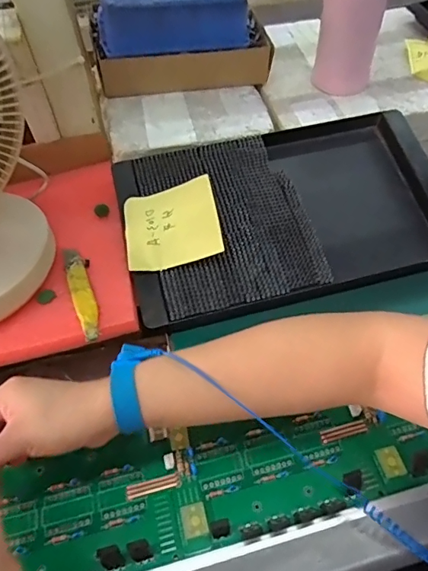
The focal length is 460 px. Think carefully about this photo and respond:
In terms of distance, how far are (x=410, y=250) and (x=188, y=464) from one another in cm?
34.0

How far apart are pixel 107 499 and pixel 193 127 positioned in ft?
1.434

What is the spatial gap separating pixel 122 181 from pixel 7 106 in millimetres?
162

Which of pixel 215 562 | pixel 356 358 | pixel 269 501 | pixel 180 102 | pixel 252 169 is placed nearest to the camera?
pixel 356 358

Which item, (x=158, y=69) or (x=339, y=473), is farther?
(x=158, y=69)

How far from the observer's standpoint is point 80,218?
0.546 m

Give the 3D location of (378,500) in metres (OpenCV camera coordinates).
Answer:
(0.138, 0.180, 0.382)

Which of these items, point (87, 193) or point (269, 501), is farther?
point (87, 193)

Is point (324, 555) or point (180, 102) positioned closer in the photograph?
point (324, 555)

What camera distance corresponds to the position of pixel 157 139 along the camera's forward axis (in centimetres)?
57.9

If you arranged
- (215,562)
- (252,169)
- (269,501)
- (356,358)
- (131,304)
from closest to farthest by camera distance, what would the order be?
(356,358) < (215,562) < (269,501) < (131,304) < (252,169)

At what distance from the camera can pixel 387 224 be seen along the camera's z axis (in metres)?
0.547

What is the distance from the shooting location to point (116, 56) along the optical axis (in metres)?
0.596

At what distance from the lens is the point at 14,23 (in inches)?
18.74

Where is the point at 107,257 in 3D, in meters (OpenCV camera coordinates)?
(-0.118, -0.031, 0.509)

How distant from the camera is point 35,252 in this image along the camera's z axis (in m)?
0.480

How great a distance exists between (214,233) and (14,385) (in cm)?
24.0

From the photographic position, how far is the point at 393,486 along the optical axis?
392mm

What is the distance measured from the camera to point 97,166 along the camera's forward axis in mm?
603

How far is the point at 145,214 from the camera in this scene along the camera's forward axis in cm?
51.0

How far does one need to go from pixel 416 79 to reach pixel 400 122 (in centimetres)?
14.2

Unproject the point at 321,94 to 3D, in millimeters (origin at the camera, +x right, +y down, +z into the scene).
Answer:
(152, -271, 644)

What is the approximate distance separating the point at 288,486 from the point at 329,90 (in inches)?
20.60
